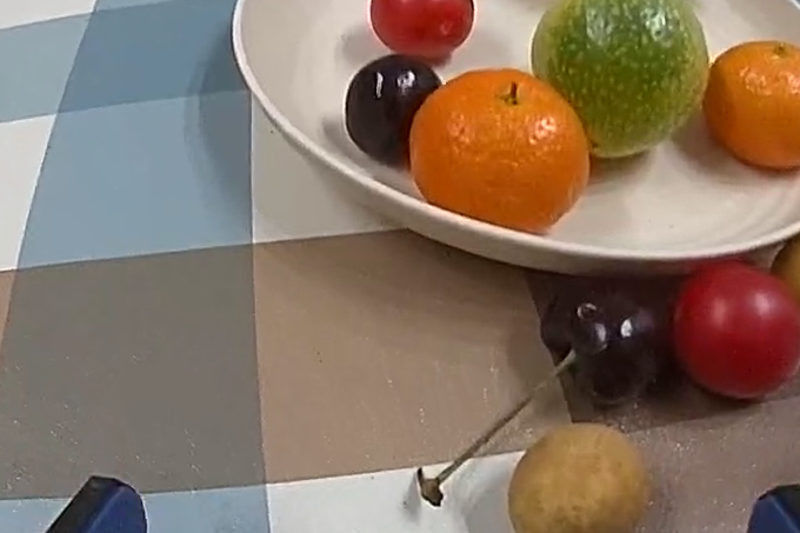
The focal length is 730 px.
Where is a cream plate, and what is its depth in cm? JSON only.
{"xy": [701, 224], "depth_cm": 19.1}
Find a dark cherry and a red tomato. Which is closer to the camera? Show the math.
Dark cherry: pixel (390, 108), depth ≈ 18.5 cm
Red tomato: pixel (421, 12), depth ≈ 20.9 cm
Comparison: 18.5 < 20.9
Answer: dark cherry
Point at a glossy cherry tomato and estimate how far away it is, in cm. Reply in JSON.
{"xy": [739, 326], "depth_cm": 14.3}
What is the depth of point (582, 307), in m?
0.15
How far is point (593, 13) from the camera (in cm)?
17.5
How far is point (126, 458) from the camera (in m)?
0.14
